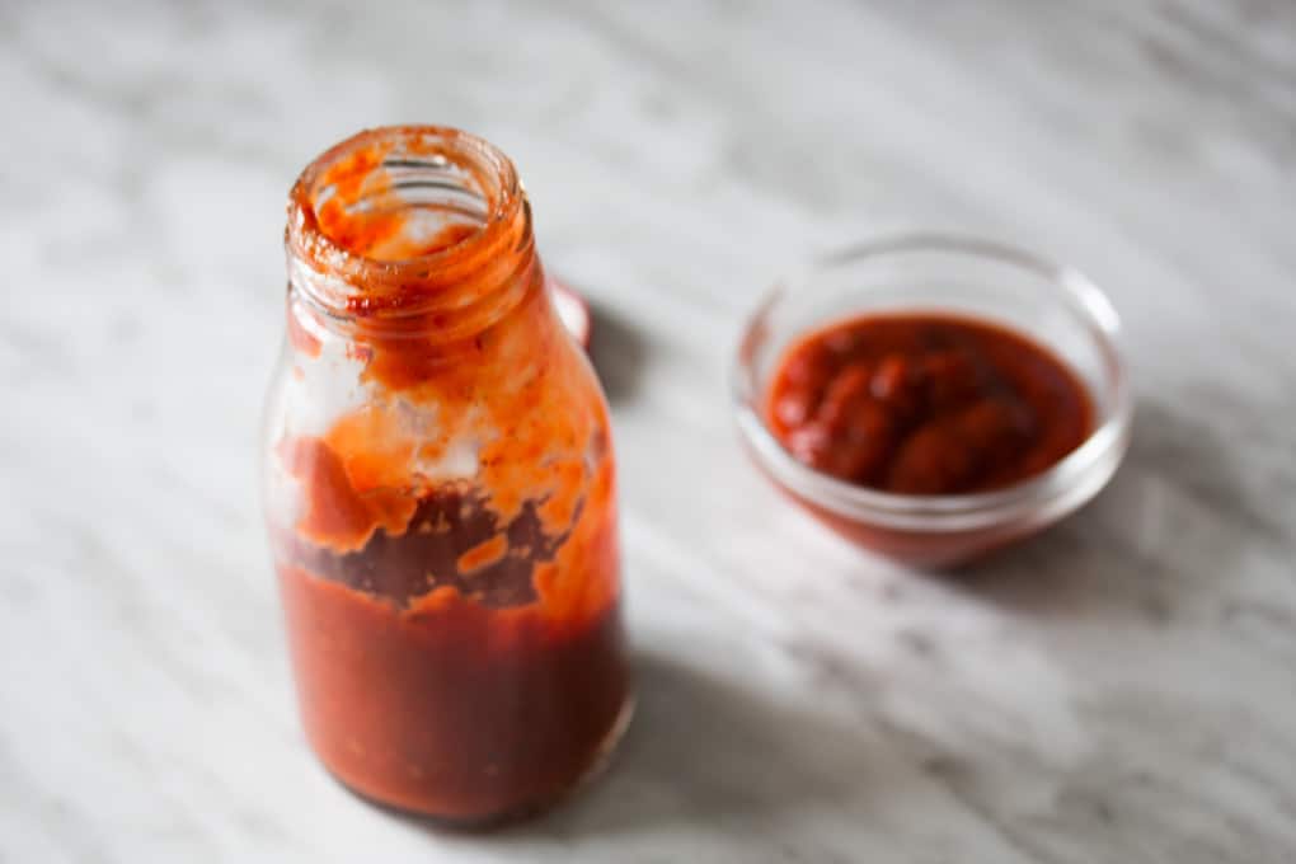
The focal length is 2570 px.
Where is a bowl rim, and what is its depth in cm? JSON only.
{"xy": [975, 503], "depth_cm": 52.3}
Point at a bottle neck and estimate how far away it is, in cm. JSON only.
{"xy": [409, 236], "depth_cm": 46.8}
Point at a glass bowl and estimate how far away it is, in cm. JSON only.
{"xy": [968, 295], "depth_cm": 59.5}
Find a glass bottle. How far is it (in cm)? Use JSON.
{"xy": [440, 489], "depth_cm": 45.9}
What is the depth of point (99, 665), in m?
0.54
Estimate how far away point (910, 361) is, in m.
0.56
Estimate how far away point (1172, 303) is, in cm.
60.4
